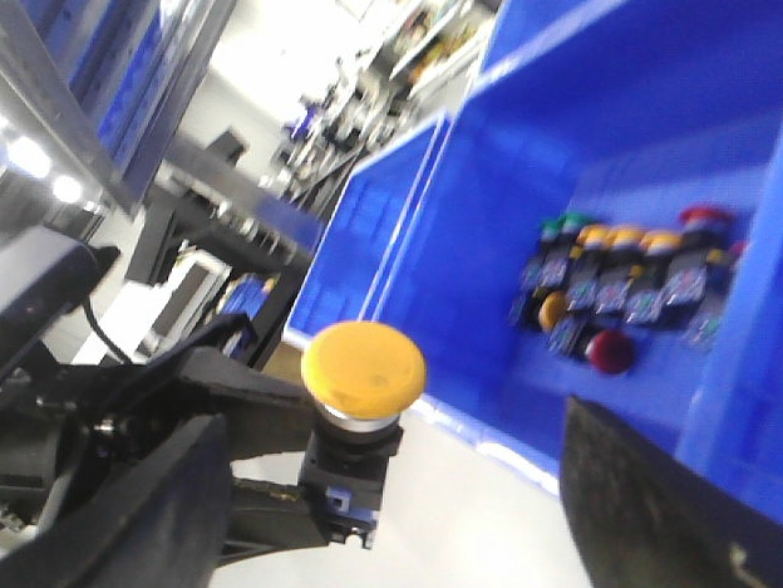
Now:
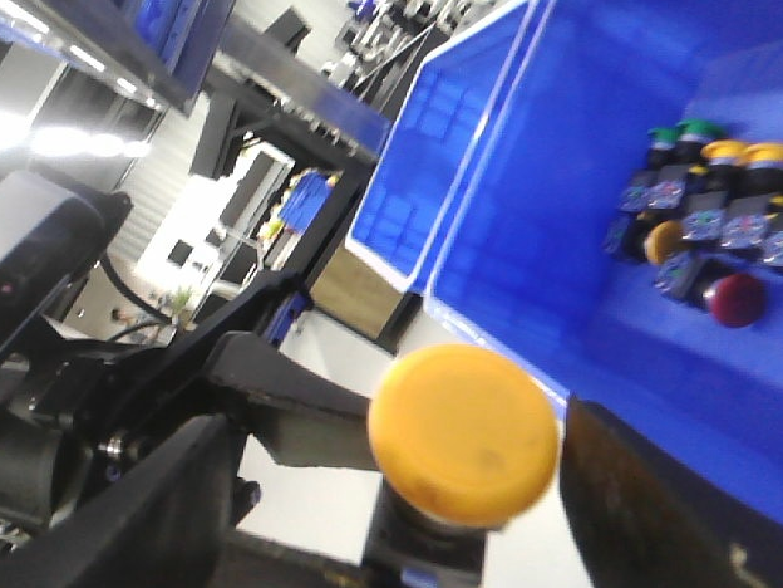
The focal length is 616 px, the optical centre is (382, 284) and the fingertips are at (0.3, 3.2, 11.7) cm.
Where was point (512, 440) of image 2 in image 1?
[394, 370]
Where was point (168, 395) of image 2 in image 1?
[140, 394]
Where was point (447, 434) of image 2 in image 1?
[348, 365]
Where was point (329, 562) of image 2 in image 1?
[273, 485]
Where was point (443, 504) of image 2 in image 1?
[349, 403]
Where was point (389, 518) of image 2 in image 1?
[314, 451]
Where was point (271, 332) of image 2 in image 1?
[227, 352]
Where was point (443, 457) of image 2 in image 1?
[349, 379]
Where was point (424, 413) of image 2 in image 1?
[333, 354]
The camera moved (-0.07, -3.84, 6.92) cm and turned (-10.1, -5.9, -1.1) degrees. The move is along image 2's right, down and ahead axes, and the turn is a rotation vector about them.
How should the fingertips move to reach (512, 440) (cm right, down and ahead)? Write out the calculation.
Same point in image 1: (394, 370)
Lens distortion: small
Without the rotation = (394, 370) rotated by (10.1, 5.9, 1.1) degrees = (457, 262)
Parallax in y = 262 − 440 = -178 px
Pixels from centre = 262 − 284 = -22 px
Depth = (focal length × move down − pixels from centre × move ahead) ÷ parallax = (616 × (-3.84) − (-22) × 6.92) ÷ (-178) = (-2365.44 − (-152.24)) ÷ (-178) = -2213.2 ÷ (-178) = 12.4 cm
Right of the camera = (x − centre x) × depth ÷ focal length = (512 − 382) × 12.4 ÷ 616 = 2.6 cm
Down from the camera = (y − centre y) × depth ÷ focal length = (440 − 284) × 12.4 ÷ 616 = 3.1 cm
From the fingertips = (right, down, depth) − fingertips = (2.6, 3.1, 12.4) − (0.3, 3.2, 11.7) = (2.3, -0.1, 0.7) cm
Would closing now pinch that exact spot? maybe
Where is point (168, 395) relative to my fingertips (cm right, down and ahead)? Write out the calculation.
Same point in image 1: (140, 394)
Lens distortion: small
Without the rotation = (140, 394) rotated by (10.1, 5.9, 1.1) degrees = (213, 279)
Parallax in y = 279 − 395 = -116 px
Pixels from centre = 279 − 284 = -5 px
Depth = (focal length × move down − pixels from centre × move ahead) ÷ parallax = (616 × (-3.84) − (-5) × 6.92) ÷ (-116) = (-2365.44 − (-34.6)) ÷ (-116) = -2330.84 ÷ (-116) = 20.1 cm
Right of the camera = (x − centre x) × depth ÷ focal length = (168 − 382) × 20.1 ÷ 616 = -7.0 cm
Down from the camera = (y − centre y) × depth ÷ focal length = (395 − 284) × 20.1 ÷ 616 = 3.6 cm
From the fingertips = (right, down, depth) − fingertips = (-7.0, 3.6, 20.1) − (0.3, 3.2, 11.7) = (-7.3, 0.4, 8.4) cm
Would closing now pinch that exact spot? no
